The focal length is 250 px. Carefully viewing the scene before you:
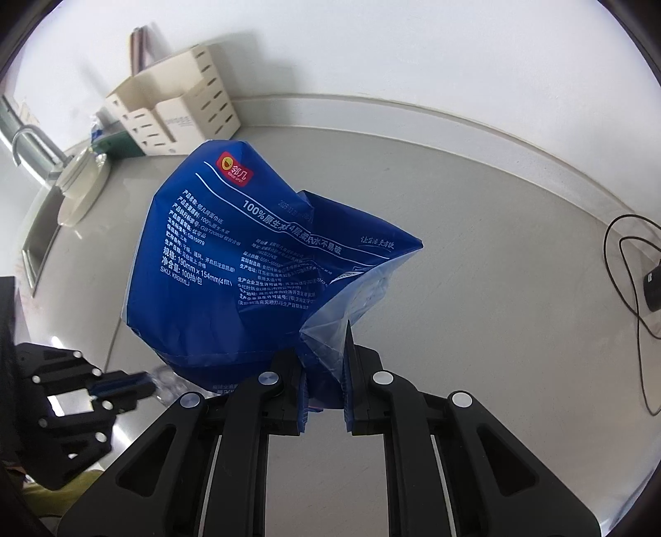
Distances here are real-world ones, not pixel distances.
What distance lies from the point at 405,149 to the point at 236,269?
0.867 feet

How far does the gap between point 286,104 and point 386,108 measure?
13.1cm

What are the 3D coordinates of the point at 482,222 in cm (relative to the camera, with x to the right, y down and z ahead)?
(15.8, -5.0, 22.6)

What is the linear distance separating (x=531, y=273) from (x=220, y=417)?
276 millimetres

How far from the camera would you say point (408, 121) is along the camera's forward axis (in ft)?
0.822

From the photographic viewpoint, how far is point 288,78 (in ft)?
0.825

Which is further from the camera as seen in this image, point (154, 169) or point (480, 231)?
point (154, 169)

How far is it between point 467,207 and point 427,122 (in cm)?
10.9

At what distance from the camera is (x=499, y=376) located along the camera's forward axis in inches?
6.65

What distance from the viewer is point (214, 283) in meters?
0.088

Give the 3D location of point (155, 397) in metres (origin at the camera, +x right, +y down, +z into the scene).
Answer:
(-0.178, 0.130, 0.191)

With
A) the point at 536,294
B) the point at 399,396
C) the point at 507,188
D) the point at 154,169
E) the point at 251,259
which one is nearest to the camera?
the point at 399,396

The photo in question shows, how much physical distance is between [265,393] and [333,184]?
234 millimetres

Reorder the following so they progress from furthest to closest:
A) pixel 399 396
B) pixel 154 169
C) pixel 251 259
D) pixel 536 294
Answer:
pixel 154 169
pixel 536 294
pixel 251 259
pixel 399 396

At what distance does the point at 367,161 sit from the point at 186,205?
0.774 ft

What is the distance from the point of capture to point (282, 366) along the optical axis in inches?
3.28

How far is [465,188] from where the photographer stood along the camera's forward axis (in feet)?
0.797

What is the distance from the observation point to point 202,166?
0.274ft

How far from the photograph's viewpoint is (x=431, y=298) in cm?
20.4

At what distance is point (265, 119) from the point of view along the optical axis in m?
0.314

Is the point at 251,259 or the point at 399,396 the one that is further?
the point at 251,259

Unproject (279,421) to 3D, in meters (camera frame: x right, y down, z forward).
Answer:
(-0.014, 0.043, 0.063)
